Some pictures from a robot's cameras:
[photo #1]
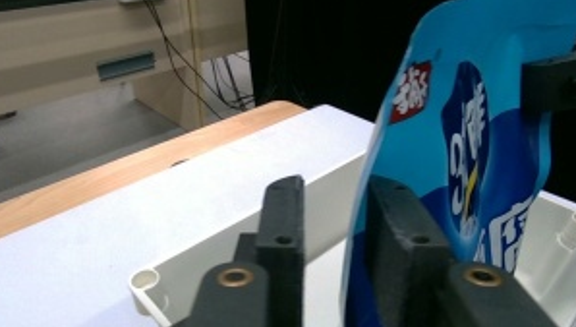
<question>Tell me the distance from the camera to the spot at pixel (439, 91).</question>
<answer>14.0 cm.</answer>
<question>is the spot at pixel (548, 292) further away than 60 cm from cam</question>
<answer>No.</answer>
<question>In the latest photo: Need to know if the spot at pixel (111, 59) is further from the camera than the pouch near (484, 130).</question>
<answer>Yes.</answer>
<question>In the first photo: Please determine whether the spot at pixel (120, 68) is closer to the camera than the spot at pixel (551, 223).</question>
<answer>No.</answer>
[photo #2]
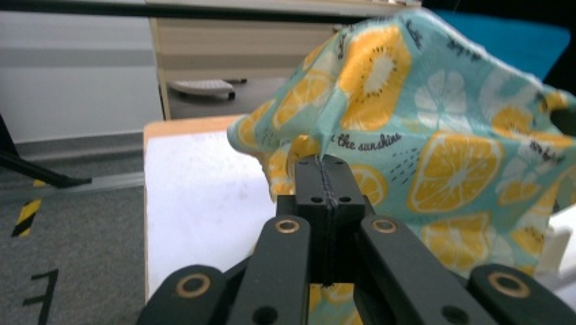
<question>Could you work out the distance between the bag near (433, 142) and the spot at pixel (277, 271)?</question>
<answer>11.6 cm.</answer>
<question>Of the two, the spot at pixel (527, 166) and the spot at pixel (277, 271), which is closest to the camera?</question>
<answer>The spot at pixel (277, 271).</answer>
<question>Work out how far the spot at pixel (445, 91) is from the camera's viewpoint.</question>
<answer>14.9 cm.</answer>
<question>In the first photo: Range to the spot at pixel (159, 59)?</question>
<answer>158.0 cm.</answer>
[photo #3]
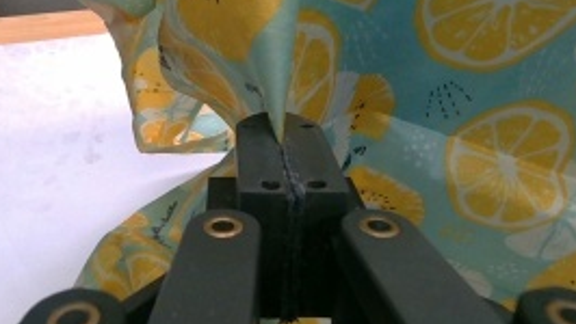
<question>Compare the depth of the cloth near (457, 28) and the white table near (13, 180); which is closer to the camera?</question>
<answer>The cloth.</answer>
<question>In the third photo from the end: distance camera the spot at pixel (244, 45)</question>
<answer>182.1 cm.</answer>
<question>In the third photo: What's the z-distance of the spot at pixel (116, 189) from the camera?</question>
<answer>32.3 cm.</answer>
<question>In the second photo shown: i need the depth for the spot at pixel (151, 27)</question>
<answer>127.1 cm.</answer>
